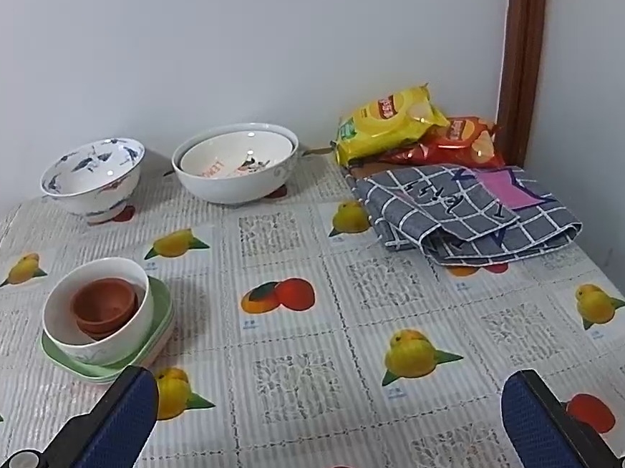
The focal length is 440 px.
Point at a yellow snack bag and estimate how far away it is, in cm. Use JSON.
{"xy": [391, 122], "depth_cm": 66.6}
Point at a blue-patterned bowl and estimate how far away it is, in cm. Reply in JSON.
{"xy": [101, 197], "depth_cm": 57.3}
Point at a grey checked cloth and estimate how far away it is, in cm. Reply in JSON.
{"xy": [463, 216], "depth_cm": 56.4}
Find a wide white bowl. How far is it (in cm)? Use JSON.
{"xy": [61, 325], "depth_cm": 38.2}
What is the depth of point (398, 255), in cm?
54.8
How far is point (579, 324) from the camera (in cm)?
44.6
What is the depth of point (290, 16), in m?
0.644
